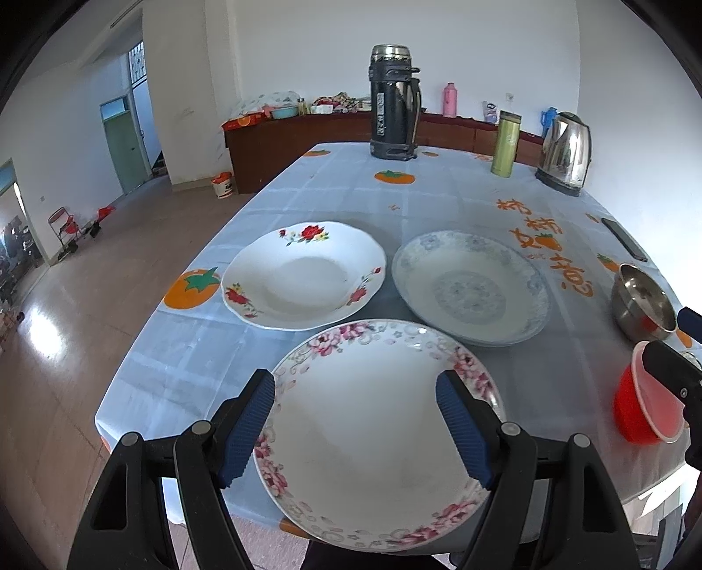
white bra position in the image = Not found.
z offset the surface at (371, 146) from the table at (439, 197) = 19.2 cm.
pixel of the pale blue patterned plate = (472, 287)
